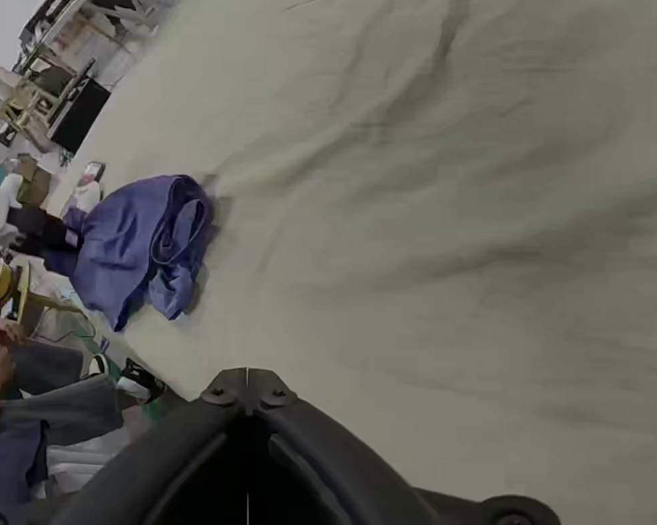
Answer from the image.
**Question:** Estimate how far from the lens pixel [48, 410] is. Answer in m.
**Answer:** 0.534 meters

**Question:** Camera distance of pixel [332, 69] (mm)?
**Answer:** 409 millimeters

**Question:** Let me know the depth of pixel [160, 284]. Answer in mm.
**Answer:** 399 millimeters

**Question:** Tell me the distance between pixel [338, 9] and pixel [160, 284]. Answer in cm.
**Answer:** 43.1 centimeters

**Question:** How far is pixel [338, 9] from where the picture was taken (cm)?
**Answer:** 45.0 centimeters

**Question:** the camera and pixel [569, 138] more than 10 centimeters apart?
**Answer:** yes

